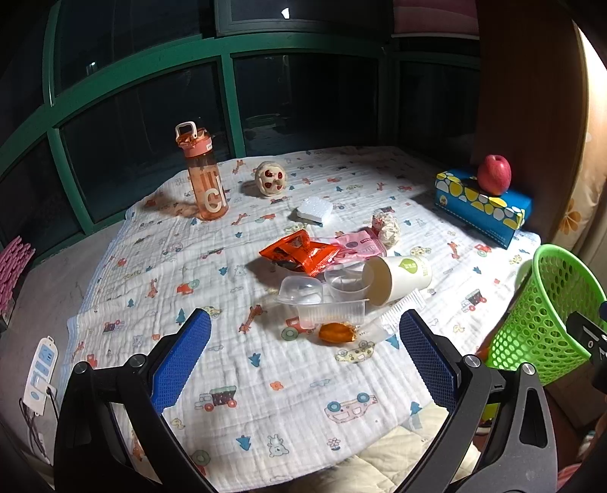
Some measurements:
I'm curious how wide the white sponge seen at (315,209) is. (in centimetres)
Looks like 6.4 cm.
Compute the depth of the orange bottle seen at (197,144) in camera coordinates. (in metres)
I'd say 0.410 m.
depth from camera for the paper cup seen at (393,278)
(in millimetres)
It's 259 mm away.
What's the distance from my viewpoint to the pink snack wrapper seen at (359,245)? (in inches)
It's roughly 14.6 in from the lens.
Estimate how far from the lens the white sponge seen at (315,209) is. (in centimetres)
The camera is 47.4 cm from the white sponge seen at (315,209).
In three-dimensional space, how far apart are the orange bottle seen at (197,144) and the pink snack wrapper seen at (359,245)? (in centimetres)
My estimate is 37.3 cm.
